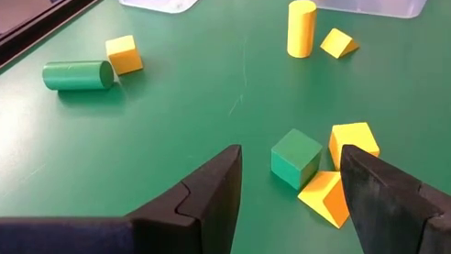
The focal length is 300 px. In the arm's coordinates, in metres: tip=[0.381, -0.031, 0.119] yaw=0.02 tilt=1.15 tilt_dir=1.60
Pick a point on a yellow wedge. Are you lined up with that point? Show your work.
Yellow wedge: pixel (325, 199)
Where the gripper would land if lowered straight down: below the picture
Offset right in the picture: about 0.029 m
Offset up in the picture: about 0.043 m
Picture right, in the arm's axes = (cos(yaw), sin(yaw)) = (cos(0.02), sin(0.02)) = (1.000, 0.020)
Picture up, in the arm's axes = (-sin(yaw), cos(yaw)) = (-0.020, 1.000)
Move = offset right * picture right + offset up * picture up = 0.029 * (1.000, 0.020) + 0.043 * (-0.020, 1.000) = (0.028, 0.044) m
Target = tip + move = (0.381, -0.031) + (0.028, 0.044) = (0.409, 0.013) m
Distance to move = sqrt(0.028^2 + 0.044^2) = 0.052 m
Lined up (within 0.02 m)? 0.052 >= 0.02, so no
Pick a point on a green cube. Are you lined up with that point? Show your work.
Green cube: pixel (295, 158)
Where the gripper would land if lowered straight down: below the picture
Offset right in the picture: about 0.008 m
Offset up in the picture: about 0.071 m
Picture right, in the arm's axes = (cos(yaw), sin(yaw)) = (cos(0.02), sin(0.02)) = (1.000, 0.020)
Picture up, in the arm's axes = (-sin(yaw), cos(yaw)) = (-0.020, 1.000)
Move = offset right * picture right + offset up * picture up = 0.008 * (1.000, 0.020) + 0.071 * (-0.020, 1.000) = (0.007, 0.071) m
Target = tip + move = (0.381, -0.031) + (0.007, 0.071) = (0.388, 0.040) m
Distance to move = sqrt(0.007^2 + 0.071^2) = 0.071 m
Lined up (within 0.02 m)? 0.071 >= 0.02, so no
